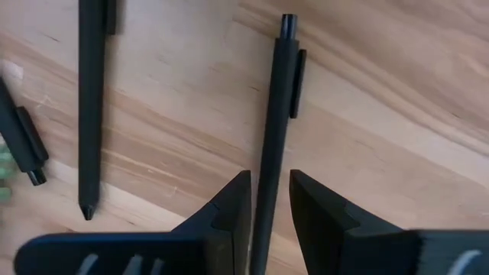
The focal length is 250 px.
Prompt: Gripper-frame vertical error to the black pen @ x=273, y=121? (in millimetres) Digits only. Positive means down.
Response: -23

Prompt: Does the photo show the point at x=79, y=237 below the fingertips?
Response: yes

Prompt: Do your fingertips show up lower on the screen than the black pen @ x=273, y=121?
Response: yes

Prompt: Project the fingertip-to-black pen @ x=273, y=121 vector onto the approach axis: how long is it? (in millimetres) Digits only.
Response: 10

